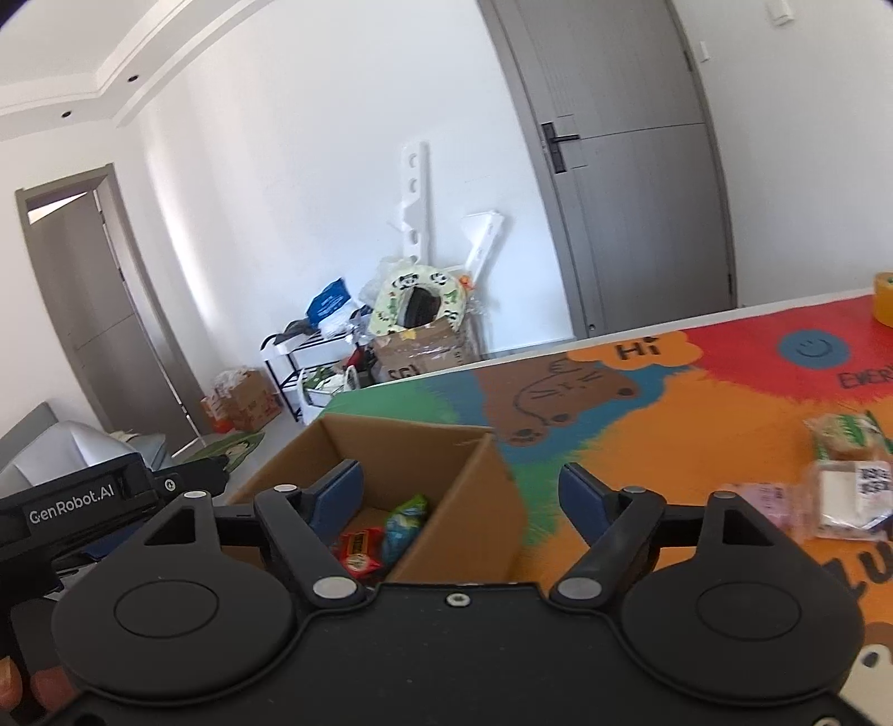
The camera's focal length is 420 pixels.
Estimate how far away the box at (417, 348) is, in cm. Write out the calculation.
True span: about 45.5 cm
Opposite edges: (378, 357), (477, 336)
Span in pixels = sqrt((477 - 378)^2 + (357 - 336)^2) = 101 px
Distance from the camera = focal length * true span / span in pixels = 420 * 45.5 / 101 = 189.2 cm
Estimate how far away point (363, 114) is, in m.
1.630
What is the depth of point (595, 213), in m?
1.672
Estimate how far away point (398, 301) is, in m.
1.670
